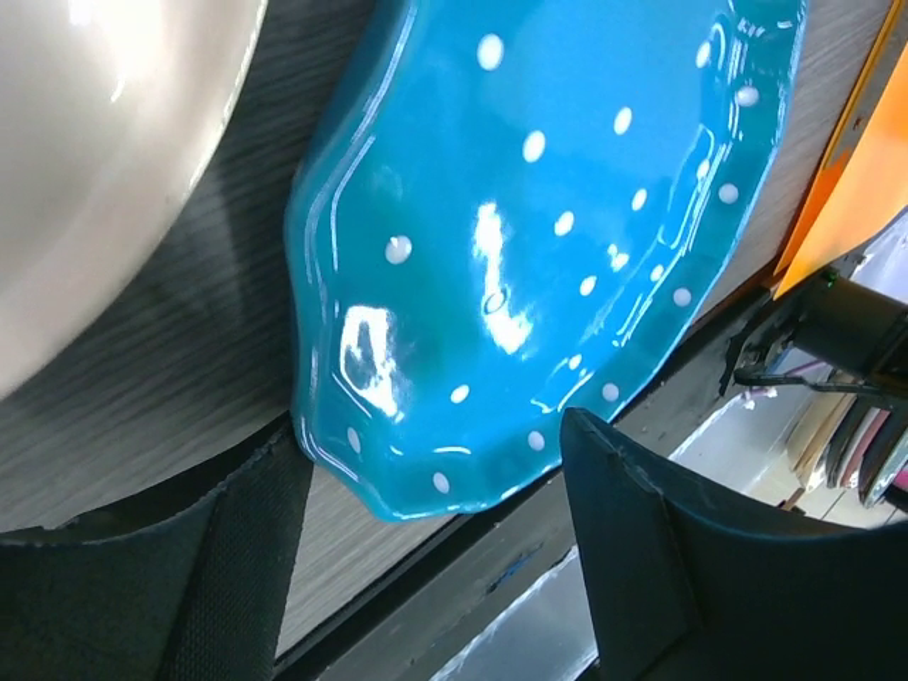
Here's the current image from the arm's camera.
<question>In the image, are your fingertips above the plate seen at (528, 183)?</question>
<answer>No</answer>
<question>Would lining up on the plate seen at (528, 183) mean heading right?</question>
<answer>Yes</answer>
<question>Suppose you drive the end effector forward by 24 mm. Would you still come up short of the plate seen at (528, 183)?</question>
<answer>Yes</answer>
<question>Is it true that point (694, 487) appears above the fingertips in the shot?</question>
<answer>No</answer>
